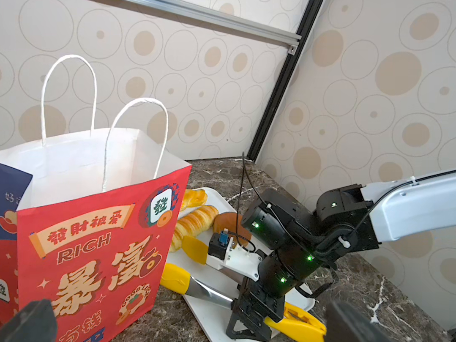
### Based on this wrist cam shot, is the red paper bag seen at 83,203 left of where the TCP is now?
Yes

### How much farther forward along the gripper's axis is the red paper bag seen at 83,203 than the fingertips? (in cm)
15.6

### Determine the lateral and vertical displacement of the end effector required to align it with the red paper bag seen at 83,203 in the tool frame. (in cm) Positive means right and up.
-9.9, -7.3

